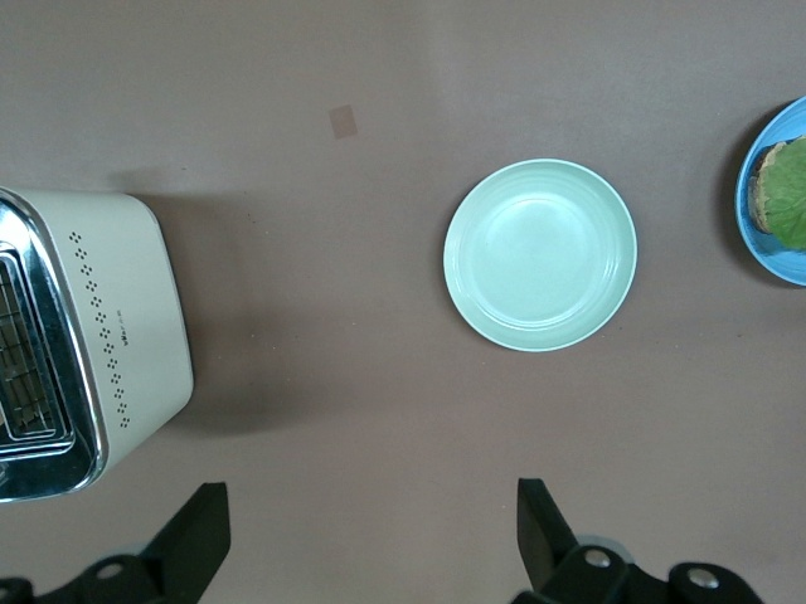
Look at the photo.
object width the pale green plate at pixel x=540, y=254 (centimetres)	20.2
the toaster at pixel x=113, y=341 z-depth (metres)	0.409
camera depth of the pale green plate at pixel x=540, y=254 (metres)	0.520
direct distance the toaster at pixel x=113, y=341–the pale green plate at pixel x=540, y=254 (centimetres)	41.4
